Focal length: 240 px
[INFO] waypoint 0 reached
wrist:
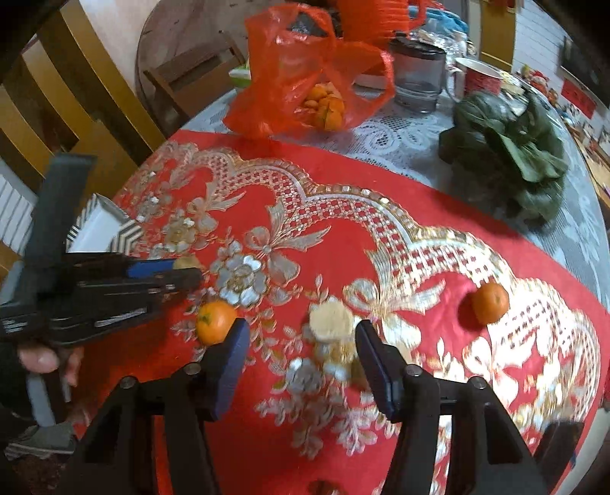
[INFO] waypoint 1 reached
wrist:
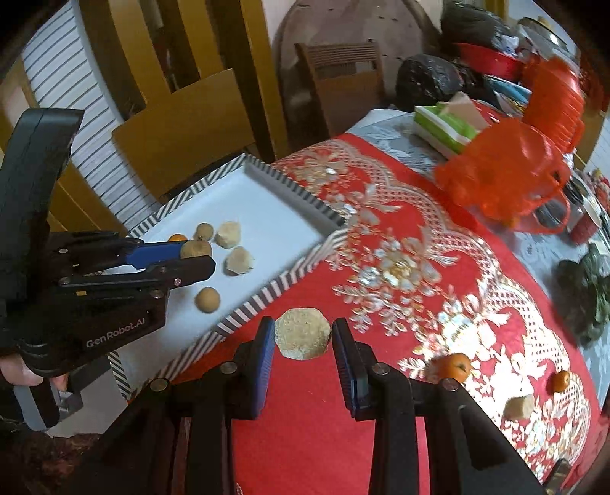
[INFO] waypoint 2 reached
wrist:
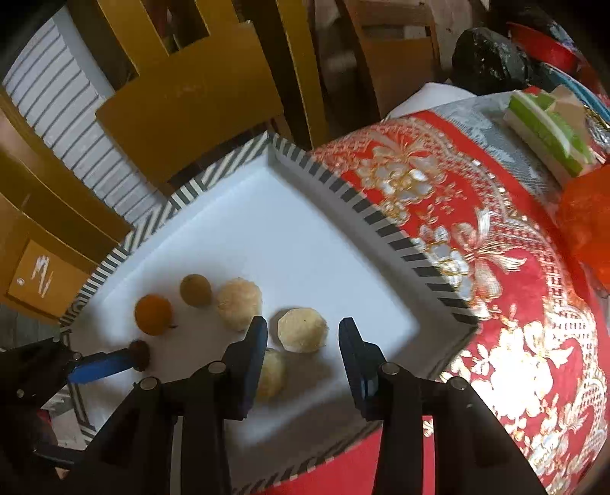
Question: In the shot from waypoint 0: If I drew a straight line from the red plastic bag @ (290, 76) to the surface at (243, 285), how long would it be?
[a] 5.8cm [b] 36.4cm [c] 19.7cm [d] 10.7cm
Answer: c

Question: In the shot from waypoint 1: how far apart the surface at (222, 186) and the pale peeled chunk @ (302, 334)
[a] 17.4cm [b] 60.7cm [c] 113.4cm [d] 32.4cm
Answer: d

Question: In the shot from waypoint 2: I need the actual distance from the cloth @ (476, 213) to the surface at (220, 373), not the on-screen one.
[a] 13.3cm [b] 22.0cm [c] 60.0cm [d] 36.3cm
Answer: b

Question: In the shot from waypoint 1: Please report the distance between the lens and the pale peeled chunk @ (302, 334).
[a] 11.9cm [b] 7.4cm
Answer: a

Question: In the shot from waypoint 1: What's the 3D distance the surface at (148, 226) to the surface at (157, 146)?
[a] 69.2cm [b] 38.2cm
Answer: b

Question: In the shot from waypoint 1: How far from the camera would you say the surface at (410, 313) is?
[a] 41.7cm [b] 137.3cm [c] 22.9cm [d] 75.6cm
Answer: c

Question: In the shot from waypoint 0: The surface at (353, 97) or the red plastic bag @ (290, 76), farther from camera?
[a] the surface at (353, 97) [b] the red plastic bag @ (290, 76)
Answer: a

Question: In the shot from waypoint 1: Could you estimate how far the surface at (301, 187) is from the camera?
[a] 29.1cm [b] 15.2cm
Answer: a

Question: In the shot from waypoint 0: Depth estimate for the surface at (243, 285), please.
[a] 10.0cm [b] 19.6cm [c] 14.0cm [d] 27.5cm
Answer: b

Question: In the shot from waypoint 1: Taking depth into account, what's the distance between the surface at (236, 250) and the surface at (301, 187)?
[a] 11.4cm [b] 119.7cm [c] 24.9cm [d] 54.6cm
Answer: a

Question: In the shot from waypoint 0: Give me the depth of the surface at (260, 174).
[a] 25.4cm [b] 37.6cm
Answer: a

